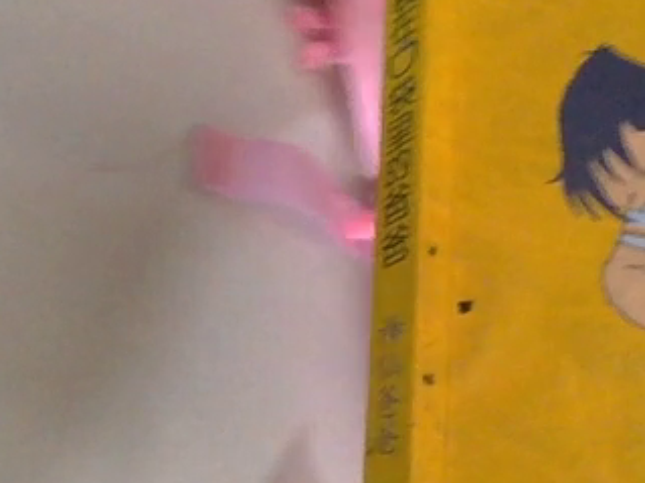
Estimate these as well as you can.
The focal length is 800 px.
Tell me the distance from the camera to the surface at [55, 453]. I'd estimate 24.4 cm.
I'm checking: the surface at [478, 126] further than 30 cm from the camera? No
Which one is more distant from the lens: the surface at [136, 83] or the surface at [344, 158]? The surface at [344, 158], by depth.
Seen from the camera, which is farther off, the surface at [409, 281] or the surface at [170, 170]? The surface at [170, 170] is the farther one.
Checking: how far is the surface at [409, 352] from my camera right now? It's about 13.3 cm away.
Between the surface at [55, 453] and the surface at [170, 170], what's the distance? Around 11.2 cm.
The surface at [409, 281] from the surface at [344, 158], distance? It's about 24.5 cm.
